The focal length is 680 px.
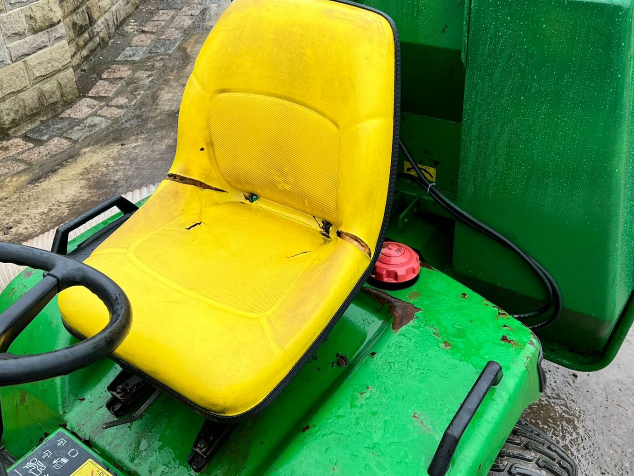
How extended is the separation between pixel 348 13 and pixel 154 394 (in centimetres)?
99

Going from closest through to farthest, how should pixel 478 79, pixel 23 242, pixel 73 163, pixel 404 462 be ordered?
pixel 404 462 < pixel 478 79 < pixel 23 242 < pixel 73 163

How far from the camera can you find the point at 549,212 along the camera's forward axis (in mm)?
1652

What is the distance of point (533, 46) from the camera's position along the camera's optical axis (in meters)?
1.49

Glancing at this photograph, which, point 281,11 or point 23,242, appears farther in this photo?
point 23,242

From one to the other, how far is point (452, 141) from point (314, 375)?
80 cm

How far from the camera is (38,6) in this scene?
3.97 meters

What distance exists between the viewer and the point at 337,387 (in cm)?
152

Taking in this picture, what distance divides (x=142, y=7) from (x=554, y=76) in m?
5.43

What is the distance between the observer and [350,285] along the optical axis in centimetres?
153

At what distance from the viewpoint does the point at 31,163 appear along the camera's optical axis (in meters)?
3.81

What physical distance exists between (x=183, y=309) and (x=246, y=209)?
0.46 metres

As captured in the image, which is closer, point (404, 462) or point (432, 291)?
point (404, 462)

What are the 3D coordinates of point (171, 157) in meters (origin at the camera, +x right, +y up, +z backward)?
(-0.84, 0.46, -3.87)

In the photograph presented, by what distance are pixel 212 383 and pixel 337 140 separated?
0.62m

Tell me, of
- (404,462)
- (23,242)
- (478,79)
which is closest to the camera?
(404,462)

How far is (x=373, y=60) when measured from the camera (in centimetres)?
150

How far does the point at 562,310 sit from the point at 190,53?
4.12 m

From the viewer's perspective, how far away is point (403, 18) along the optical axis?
174 centimetres

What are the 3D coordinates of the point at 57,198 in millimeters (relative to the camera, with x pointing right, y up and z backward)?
(-1355, 205, -3502)

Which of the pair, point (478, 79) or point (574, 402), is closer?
point (478, 79)

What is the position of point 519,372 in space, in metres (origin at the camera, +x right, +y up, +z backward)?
(0.44, -0.29, -1.50)

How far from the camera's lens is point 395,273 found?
5.63 ft
